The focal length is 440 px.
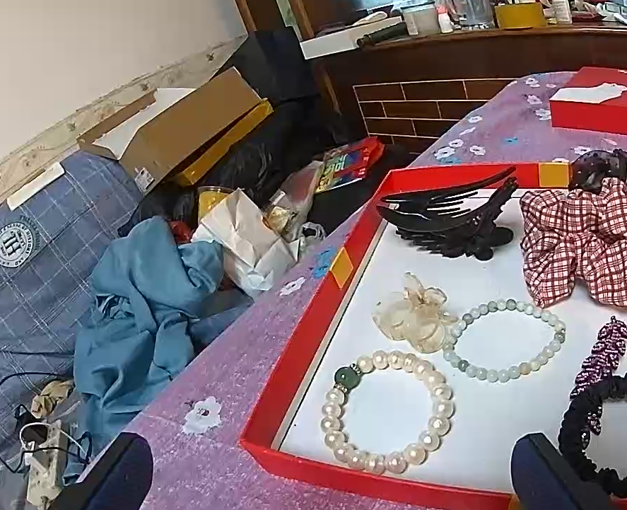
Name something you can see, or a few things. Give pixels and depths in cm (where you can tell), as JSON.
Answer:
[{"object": "black scrunchie", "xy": [620, 433], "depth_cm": 14.1}, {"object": "red plaid scrunchie", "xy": [584, 253], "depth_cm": 20.1}, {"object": "translucent flower clip", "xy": [413, 313], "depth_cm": 23.0}, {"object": "pale green bead bracelet", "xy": [505, 340]}, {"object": "white pearl bracelet", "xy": [388, 410]}, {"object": "purple beaded clip", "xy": [604, 349], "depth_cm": 16.8}]

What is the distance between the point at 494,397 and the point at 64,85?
4.950 feet

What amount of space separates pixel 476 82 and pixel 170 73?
42.34 inches

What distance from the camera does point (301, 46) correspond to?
1220mm

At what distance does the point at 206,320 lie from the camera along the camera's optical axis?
83.7cm

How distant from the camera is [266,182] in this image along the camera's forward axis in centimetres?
104.5

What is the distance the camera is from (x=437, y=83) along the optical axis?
3.252ft

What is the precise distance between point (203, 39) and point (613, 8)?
1.38 metres

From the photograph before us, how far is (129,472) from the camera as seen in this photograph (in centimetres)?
8.6

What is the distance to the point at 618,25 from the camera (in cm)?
62.8

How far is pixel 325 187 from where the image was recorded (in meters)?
1.12

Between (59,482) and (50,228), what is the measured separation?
667 millimetres

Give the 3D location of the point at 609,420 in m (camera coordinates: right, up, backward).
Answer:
(0.131, -0.069, -0.148)

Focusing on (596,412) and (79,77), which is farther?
(79,77)

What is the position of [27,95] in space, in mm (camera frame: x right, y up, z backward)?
(-917, 545, -1118)

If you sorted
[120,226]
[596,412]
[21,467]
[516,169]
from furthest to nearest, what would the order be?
[120,226], [21,467], [516,169], [596,412]

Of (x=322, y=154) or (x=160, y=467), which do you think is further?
(x=322, y=154)

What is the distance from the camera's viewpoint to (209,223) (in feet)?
2.87
